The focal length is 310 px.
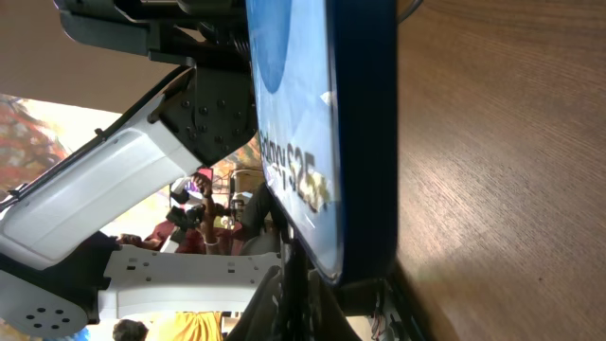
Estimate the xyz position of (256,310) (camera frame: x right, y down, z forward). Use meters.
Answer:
(-0.009, 0.030, 0.065)

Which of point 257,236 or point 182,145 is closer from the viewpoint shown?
point 182,145

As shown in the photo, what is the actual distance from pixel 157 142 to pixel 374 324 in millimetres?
366

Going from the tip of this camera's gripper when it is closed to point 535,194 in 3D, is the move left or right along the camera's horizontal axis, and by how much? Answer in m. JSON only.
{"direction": "right", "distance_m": 0.205}

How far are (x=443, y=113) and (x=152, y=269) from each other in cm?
38.4

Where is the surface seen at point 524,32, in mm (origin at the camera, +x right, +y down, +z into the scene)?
(212, -130, 289)

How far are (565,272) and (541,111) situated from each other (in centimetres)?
13.4

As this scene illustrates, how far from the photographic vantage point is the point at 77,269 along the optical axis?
29.6cm

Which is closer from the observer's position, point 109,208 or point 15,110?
point 109,208

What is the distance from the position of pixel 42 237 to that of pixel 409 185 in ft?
1.346

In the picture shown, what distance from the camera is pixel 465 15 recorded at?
361mm

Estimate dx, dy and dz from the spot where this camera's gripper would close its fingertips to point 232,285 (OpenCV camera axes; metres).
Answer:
(-0.076, 0.094, 0.247)

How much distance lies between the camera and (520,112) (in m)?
0.285

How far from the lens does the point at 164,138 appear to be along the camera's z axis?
9.08 inches

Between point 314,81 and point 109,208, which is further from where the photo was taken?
point 109,208

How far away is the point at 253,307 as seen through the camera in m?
0.067

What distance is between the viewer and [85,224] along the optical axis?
0.262 meters

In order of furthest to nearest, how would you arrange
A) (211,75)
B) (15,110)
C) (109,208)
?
(15,110) → (109,208) → (211,75)

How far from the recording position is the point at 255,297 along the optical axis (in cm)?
7.2

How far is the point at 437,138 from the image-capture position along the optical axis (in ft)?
1.263

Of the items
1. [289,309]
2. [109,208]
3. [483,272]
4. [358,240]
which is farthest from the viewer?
[483,272]

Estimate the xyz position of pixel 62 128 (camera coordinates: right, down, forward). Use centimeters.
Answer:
(-172.2, -30.0, 220.7)

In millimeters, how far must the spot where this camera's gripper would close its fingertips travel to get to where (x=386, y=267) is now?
63

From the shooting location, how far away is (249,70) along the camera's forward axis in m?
0.224

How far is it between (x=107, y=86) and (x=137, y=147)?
65.3cm

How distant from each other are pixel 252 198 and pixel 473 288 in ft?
5.427

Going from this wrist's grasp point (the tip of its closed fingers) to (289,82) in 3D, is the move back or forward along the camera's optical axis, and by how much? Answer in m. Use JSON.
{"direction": "back", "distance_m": 0.043}
